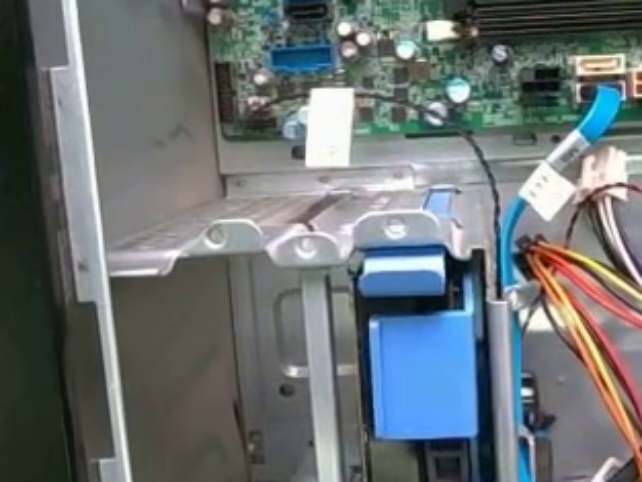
The spot at pixel (x=35, y=462) sits 16.6 centimeters from the camera.
Along the camera's viewing axis, the spot at pixel (x=439, y=427) is 16.8 centimeters out.
Taking depth into account, the spot at pixel (x=54, y=259) and the spot at pixel (x=439, y=427) are 8.3 centimeters apart.
Given the spot at pixel (x=210, y=7) and the spot at pixel (x=54, y=259), the farther one from the lens is the spot at pixel (x=210, y=7).
distance from the spot at pixel (x=501, y=208) to the spot at pixel (x=210, y=7) is roughly 13.0 centimeters
In camera coordinates, the spot at pixel (x=175, y=236) has a depth of 19.9 centimeters.
A straight line from the spot at pixel (x=497, y=189) to the spot at pixel (x=35, y=462) would be 19.4 centimeters long.
Relative to the camera, the spot at pixel (x=501, y=208) sits at a depth of 30.4 centimeters.
